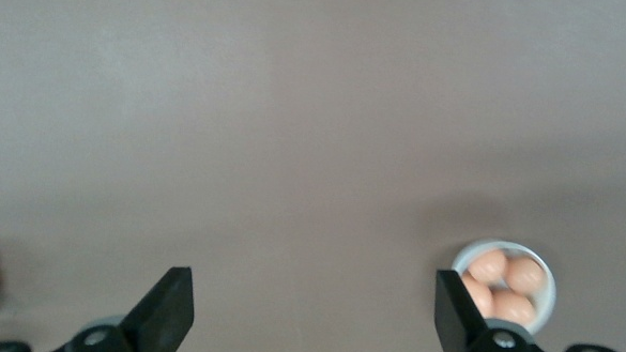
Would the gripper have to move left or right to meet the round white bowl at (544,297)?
right
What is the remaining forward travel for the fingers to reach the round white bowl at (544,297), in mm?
around 294 millimeters
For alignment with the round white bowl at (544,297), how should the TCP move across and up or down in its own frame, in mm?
right 245 millimeters; down 174 millimeters
